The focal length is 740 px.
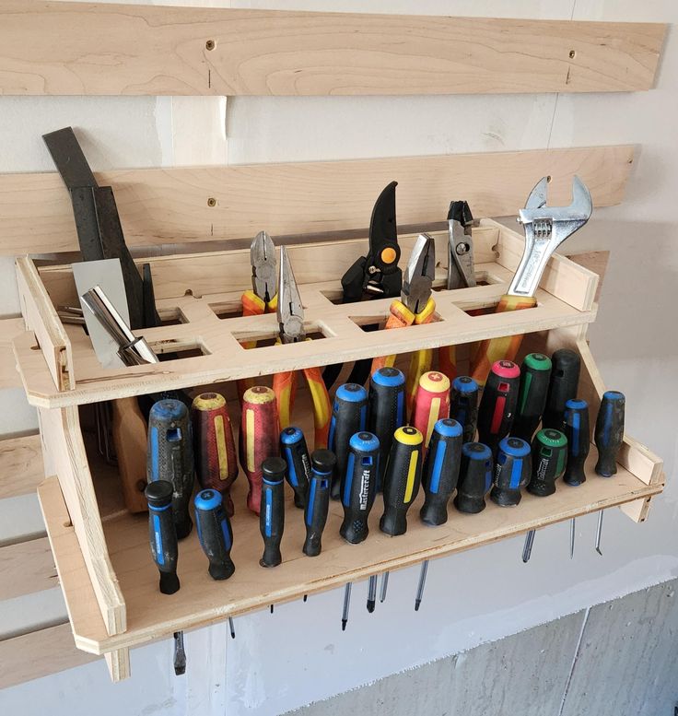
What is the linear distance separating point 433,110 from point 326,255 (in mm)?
274

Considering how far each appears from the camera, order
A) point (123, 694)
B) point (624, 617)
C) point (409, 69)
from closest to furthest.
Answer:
point (409, 69)
point (123, 694)
point (624, 617)

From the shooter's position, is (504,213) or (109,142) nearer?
(109,142)

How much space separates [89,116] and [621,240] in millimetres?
941

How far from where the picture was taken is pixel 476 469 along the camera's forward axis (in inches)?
35.2

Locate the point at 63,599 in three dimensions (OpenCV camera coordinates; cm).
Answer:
(-44, 39, 120)

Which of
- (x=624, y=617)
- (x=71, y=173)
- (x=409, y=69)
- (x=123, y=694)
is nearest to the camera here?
(x=71, y=173)

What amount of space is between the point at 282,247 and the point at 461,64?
400mm

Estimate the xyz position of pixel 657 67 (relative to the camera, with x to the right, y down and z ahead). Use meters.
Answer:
(0.52, -0.48, 1.22)

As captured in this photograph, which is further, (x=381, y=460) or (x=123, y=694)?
(x=123, y=694)

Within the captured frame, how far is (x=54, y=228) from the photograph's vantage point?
89 centimetres

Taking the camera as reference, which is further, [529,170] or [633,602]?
[633,602]

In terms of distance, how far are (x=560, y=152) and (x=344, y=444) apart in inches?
24.9

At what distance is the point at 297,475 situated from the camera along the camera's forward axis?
85 cm

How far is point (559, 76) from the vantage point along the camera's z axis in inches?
44.0

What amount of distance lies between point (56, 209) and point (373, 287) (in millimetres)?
401

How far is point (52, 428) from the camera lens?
0.84 meters

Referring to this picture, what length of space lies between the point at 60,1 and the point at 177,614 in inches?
26.0

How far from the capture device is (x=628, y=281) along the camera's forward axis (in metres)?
1.41

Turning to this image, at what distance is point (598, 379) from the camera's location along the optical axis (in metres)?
1.02

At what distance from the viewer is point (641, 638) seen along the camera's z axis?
2018 mm

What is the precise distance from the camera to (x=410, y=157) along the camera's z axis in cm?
109

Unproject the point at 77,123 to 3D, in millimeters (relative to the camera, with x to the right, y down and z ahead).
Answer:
(-309, -277, 880)
